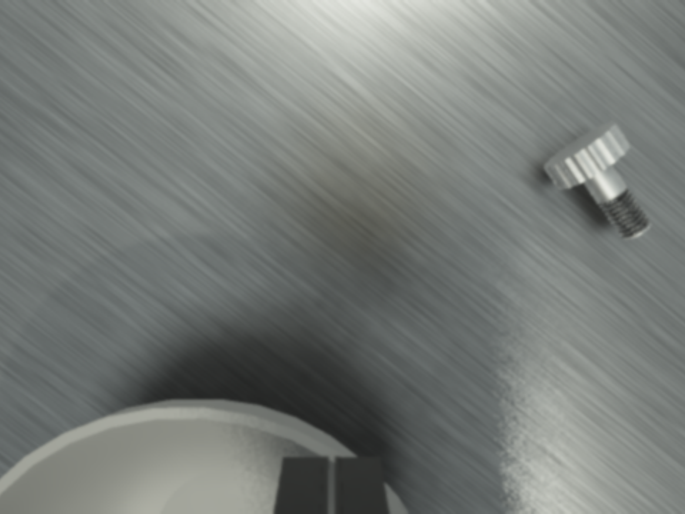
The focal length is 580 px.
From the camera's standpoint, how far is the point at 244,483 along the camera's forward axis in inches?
8.16

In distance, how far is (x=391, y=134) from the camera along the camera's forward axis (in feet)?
0.638

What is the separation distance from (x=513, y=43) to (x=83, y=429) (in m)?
0.172

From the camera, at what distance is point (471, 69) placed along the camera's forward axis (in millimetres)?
191

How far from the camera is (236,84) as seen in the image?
194mm

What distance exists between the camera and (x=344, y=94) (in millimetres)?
193

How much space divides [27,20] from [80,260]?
0.081m

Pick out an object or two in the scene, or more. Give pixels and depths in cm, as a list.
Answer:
- bolt (600, 176): 17.8 cm

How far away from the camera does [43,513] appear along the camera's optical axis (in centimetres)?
18.3

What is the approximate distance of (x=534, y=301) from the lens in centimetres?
20.1

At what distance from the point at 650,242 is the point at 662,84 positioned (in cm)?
5.1

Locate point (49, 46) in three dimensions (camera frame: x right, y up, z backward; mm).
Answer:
(-97, 70, -193)

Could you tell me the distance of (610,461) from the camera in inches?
8.16

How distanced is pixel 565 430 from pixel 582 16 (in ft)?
0.458

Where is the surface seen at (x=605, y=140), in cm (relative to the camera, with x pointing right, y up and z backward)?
(7.7, 3.4, -17.1)
